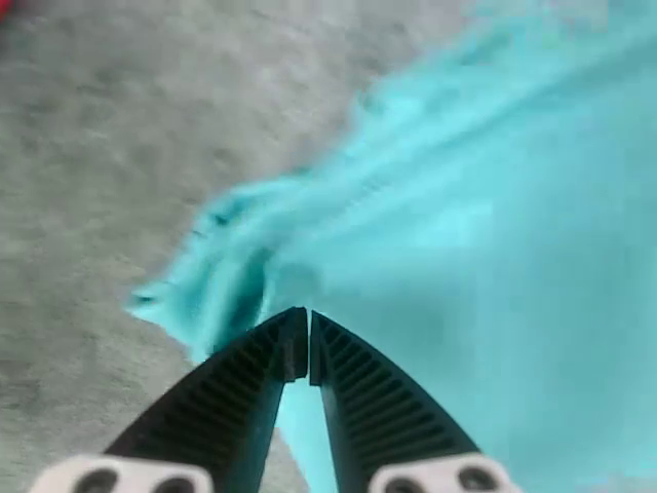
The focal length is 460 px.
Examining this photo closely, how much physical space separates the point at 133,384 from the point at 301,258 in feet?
0.299

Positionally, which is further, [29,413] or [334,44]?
[29,413]

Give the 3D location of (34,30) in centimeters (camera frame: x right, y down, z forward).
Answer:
(-8.3, -5.9, 12.6)

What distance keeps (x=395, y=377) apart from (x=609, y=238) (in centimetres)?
8.8

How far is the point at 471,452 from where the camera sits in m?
0.081

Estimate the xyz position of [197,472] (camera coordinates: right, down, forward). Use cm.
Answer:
(-2.2, 3.5, 7.2)

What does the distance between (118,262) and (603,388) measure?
6.88 inches

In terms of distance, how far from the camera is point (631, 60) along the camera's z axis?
0.418 ft

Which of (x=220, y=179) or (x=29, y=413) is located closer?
(x=220, y=179)

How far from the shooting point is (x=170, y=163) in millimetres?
142

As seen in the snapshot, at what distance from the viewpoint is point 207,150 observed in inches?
5.50

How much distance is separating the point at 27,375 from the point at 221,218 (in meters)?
0.107

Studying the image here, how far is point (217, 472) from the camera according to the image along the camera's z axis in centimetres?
7.7

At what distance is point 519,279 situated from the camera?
149 millimetres

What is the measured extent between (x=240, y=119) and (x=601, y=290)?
0.412 ft

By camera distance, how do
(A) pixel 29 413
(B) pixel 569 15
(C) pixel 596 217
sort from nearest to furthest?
(B) pixel 569 15, (C) pixel 596 217, (A) pixel 29 413

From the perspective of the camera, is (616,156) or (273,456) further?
(273,456)

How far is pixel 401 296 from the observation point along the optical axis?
15.1 cm

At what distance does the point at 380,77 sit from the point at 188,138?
0.059 m

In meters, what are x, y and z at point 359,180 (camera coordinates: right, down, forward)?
(0.006, -0.020, 0.136)

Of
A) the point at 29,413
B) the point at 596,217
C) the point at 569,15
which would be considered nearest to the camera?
the point at 569,15

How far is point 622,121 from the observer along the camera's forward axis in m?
0.135

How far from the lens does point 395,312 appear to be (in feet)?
0.503
